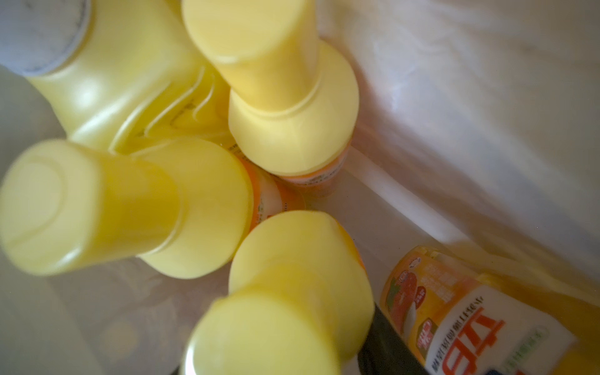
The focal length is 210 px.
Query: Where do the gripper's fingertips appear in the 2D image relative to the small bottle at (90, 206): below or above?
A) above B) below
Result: B) below
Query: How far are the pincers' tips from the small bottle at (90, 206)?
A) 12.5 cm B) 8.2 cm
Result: B) 8.2 cm
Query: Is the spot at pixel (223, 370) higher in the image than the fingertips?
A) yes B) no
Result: B) no
